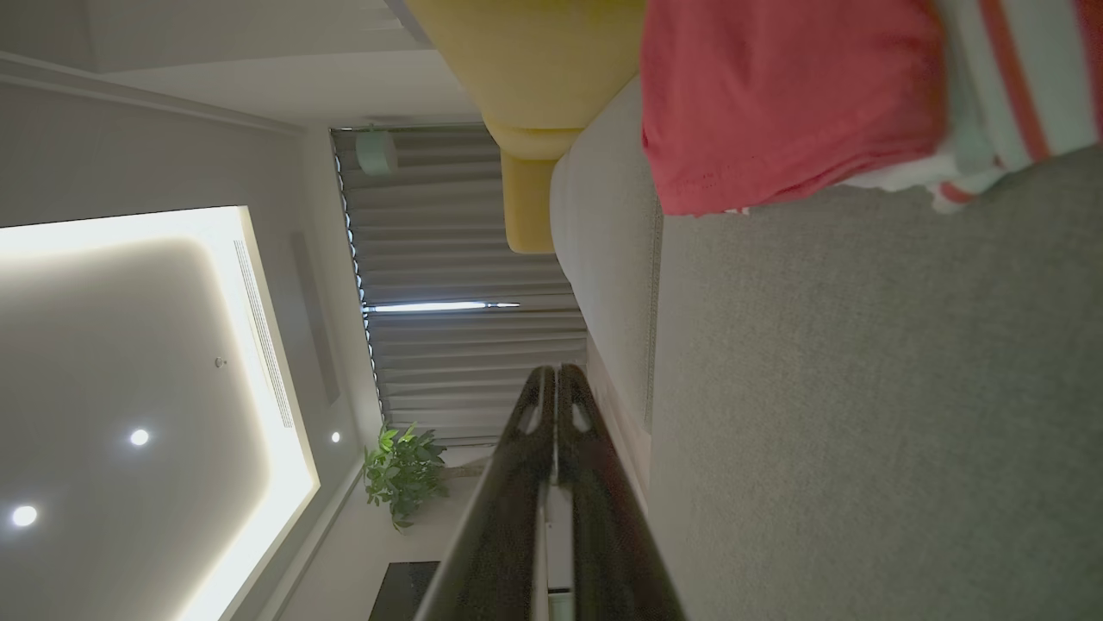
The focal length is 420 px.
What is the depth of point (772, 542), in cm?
19.9
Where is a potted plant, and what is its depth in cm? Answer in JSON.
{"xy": [403, 464], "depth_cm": 328.7}
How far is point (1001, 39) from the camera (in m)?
0.08
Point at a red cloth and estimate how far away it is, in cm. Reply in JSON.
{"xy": [794, 84], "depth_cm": 11.7}
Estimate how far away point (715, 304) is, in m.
0.25
